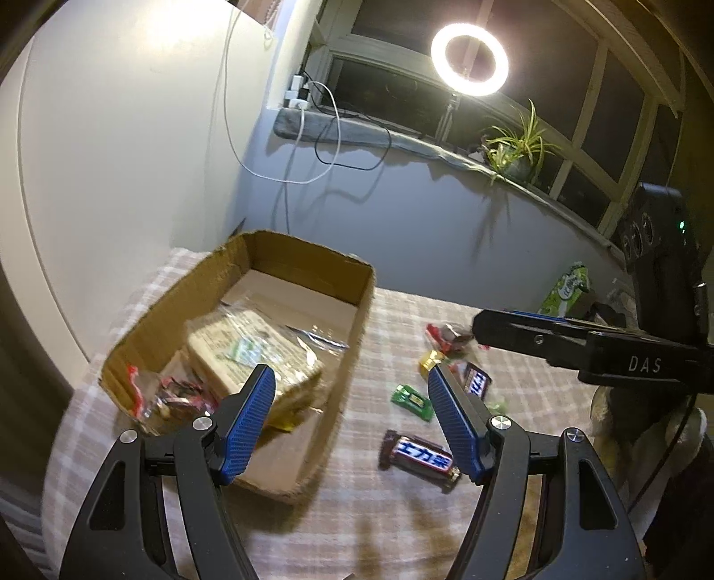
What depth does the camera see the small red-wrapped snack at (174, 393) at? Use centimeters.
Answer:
15.5 cm
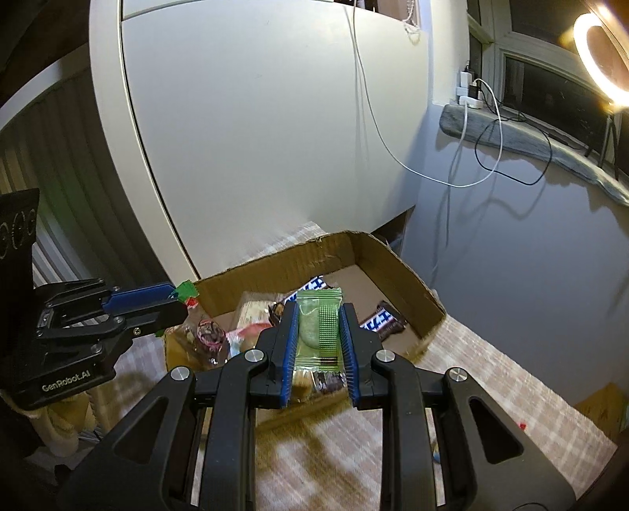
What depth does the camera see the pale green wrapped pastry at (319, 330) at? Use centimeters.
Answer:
12.4 cm
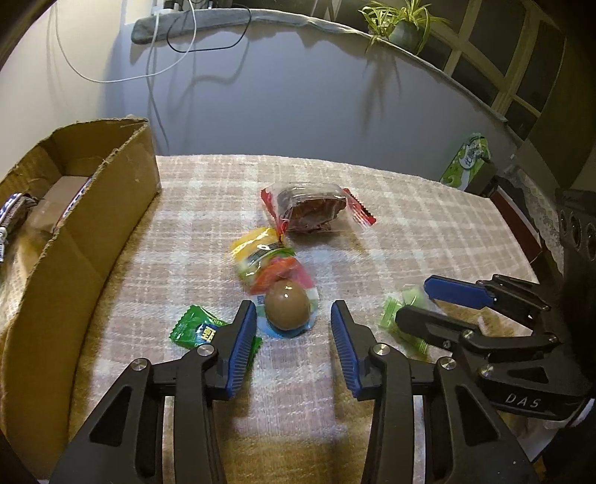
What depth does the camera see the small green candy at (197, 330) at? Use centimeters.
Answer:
11.0 cm
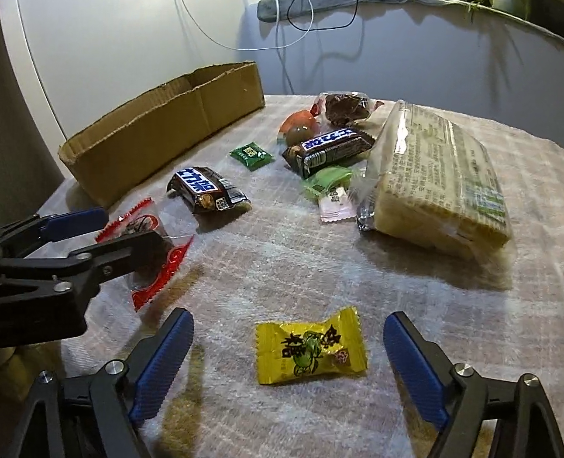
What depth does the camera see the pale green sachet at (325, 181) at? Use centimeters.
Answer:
18.8 cm
